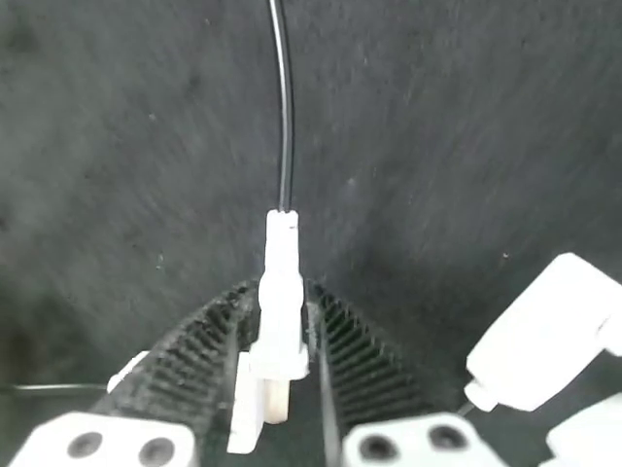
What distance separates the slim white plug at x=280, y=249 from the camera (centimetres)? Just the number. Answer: 12.6
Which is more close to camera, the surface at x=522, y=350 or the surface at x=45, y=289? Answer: surface at x=522, y=350
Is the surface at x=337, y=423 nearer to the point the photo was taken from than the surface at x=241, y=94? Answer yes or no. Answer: Yes.
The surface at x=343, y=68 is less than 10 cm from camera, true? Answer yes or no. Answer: No.
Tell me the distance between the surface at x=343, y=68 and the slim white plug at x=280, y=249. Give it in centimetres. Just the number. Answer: 6.8
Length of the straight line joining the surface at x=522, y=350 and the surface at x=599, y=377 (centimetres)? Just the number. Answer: 4.9
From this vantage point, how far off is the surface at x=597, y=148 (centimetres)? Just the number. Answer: 14.7
